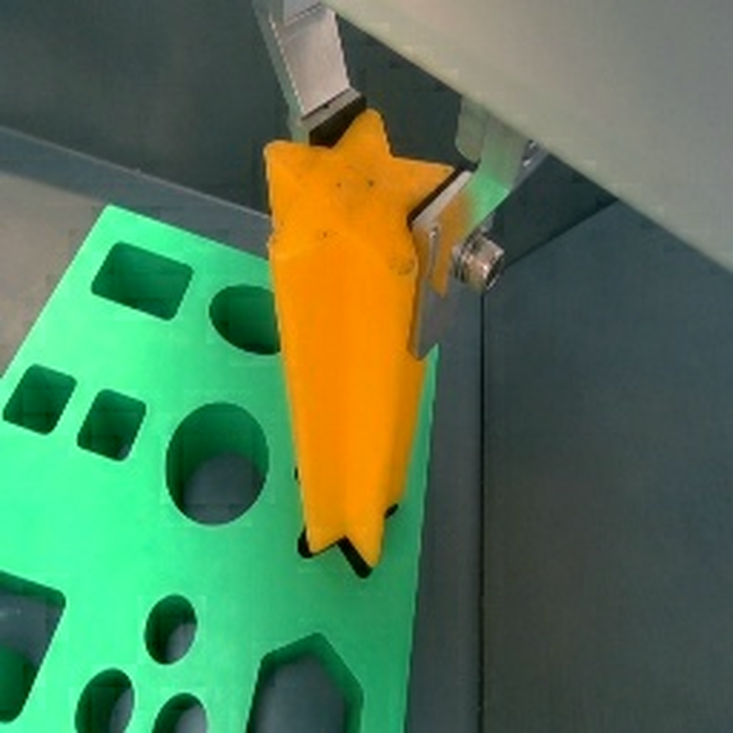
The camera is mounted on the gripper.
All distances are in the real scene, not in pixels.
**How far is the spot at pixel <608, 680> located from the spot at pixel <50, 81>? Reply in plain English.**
The real-world distance between the spot at pixel <608, 680> and the spot at pixel <50, 81> is approximately 48.4 cm.

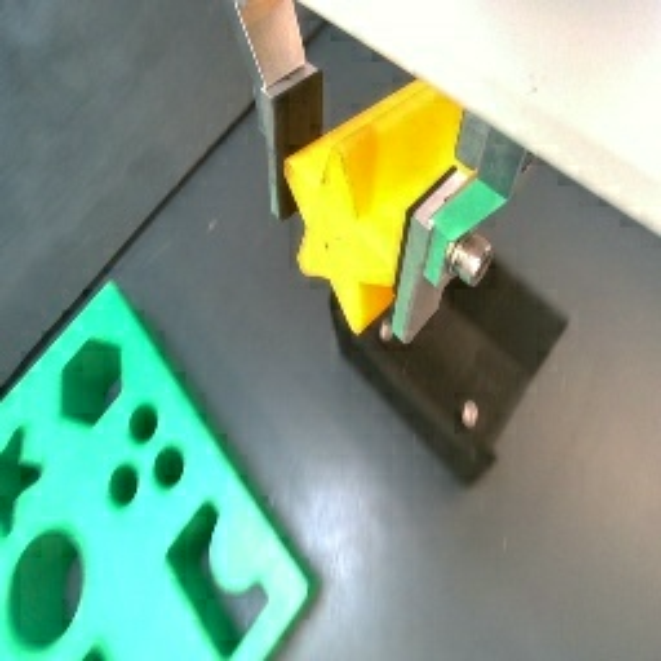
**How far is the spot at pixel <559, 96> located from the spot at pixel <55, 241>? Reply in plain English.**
The real-world distance between the spot at pixel <559, 96> and the spot at pixel <55, 241> is approximately 40.0 cm.

